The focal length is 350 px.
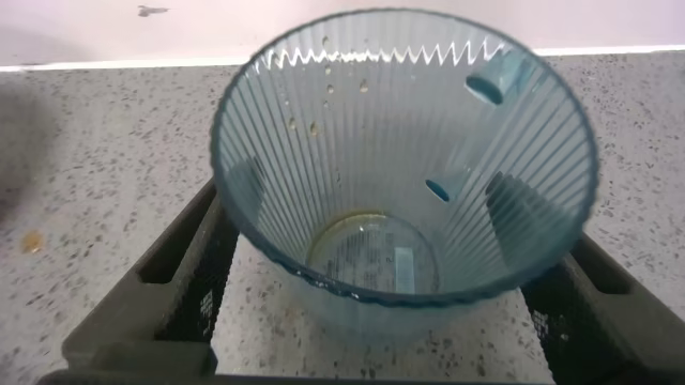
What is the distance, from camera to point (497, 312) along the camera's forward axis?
0.159m

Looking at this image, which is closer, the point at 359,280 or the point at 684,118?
the point at 359,280

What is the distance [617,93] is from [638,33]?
4.9 cm

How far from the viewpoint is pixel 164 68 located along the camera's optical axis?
253mm

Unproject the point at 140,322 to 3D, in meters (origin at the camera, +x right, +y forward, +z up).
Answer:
(-0.039, 0.067, -0.025)

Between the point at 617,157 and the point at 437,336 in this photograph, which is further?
the point at 617,157

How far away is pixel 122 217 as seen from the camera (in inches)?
7.42

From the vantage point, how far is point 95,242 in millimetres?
181

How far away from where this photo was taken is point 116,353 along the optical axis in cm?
6.2

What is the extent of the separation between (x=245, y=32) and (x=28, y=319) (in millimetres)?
203

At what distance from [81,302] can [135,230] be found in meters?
0.041

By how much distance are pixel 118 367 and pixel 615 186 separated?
0.238 metres

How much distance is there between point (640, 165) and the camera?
0.660 feet

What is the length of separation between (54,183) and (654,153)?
355mm

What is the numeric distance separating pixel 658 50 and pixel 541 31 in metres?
0.095

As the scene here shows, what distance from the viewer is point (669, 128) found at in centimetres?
21.5

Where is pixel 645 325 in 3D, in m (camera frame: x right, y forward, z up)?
(0.060, 0.068, -0.025)

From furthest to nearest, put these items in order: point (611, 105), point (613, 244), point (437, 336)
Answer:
1. point (611, 105)
2. point (613, 244)
3. point (437, 336)

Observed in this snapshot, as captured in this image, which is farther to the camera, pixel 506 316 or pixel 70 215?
pixel 70 215

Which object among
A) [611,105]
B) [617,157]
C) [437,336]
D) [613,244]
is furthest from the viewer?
[611,105]

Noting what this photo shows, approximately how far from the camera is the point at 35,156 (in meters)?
0.212

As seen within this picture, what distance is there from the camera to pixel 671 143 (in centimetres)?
20.9

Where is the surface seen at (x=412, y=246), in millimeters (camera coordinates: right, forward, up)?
(36, 173, -25)
